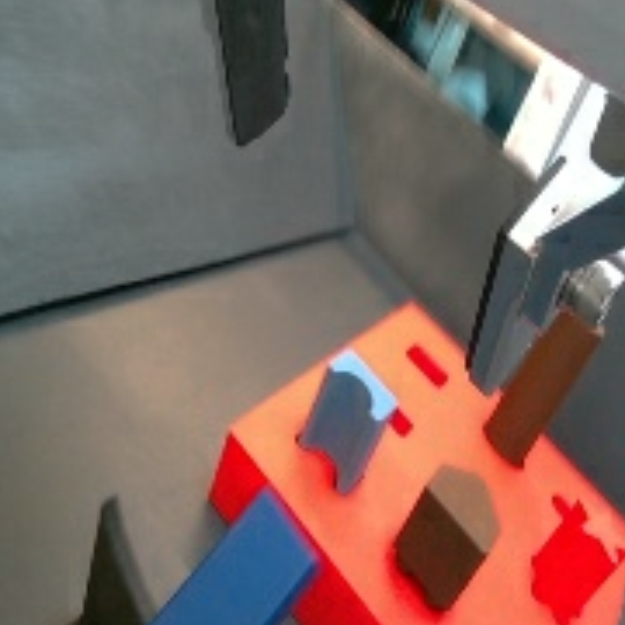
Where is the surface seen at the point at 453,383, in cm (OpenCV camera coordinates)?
(11.4, 4.3, 43.5)

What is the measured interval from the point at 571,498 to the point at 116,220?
1.262 feet

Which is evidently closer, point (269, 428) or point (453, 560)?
point (453, 560)

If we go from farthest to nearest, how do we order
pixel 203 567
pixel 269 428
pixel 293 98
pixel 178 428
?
pixel 293 98 > pixel 178 428 > pixel 269 428 > pixel 203 567

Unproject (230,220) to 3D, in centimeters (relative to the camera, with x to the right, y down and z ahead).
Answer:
(-7.5, -6.3, 50.5)

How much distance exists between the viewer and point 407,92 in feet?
1.981

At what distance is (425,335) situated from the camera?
46.4cm

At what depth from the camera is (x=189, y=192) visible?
475 mm

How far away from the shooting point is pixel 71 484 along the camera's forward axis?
1.034 ft

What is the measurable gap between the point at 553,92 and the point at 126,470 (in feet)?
1.547

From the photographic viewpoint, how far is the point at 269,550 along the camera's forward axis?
0.692 ft

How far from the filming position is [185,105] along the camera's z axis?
0.481 metres

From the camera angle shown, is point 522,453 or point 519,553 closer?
point 519,553

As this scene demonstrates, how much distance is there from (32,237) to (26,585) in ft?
0.598

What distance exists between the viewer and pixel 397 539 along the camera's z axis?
11.63 inches

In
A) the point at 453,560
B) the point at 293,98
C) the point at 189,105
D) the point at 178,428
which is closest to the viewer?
the point at 453,560

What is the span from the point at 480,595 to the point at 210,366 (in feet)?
0.742

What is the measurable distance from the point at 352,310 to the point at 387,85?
21.3 centimetres

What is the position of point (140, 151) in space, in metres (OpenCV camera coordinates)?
(-0.138, -0.098, 0.446)

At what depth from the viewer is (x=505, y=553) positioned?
0.339 m

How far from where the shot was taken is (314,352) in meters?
0.474

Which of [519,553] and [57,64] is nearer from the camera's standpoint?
[519,553]

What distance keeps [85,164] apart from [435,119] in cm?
35.9
